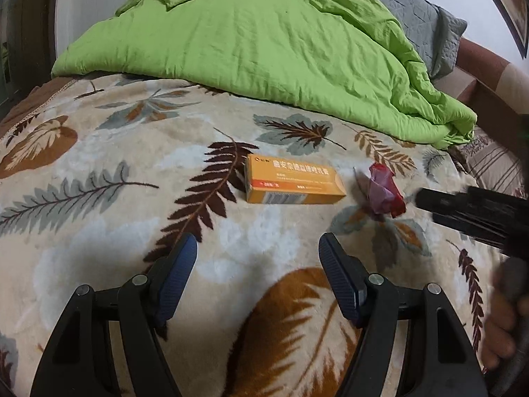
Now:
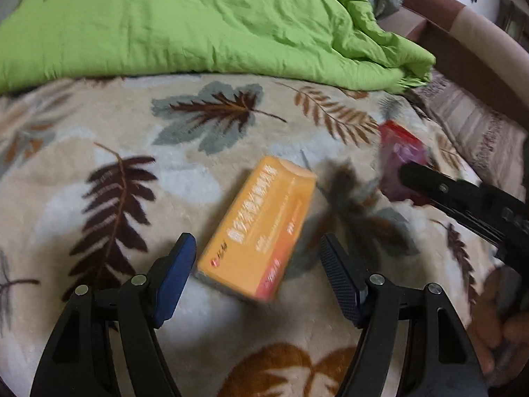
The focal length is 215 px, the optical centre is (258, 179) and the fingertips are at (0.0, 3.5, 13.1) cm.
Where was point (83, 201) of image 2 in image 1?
[206, 156]
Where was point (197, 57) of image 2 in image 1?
[288, 92]
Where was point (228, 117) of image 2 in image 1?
[306, 138]
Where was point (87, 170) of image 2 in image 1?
[209, 140]
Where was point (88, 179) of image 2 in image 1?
[210, 146]
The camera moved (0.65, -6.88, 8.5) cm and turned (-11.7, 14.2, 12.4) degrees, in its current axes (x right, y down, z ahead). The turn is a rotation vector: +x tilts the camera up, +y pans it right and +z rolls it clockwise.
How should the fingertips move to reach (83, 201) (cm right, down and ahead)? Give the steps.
Same point in image 1: (206, 156)
Lens distortion: too large to triangulate
Depth ~ 11.9 cm
Right of the camera ~ -12.9 cm
Down from the camera ~ 1.6 cm
From the fingertips = (right, down, depth) - fingertips = (-12.9, 1.6, 11.9) - (0.0, 3.5, 13.1) = (-12.9, -1.9, -1.2) cm
Between the fingers? no
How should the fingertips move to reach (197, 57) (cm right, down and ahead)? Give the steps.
Same point in image 1: (288, 92)
Lens distortion: too large to triangulate
Depth ~ 26.0 cm
Right of the camera ~ -8.7 cm
Down from the camera ~ -17.4 cm
From the fingertips = (right, down, depth) - fingertips = (-8.7, -17.4, 26.0) - (0.0, 3.5, 13.1) = (-8.7, -20.9, 12.9) cm
Between the fingers? no
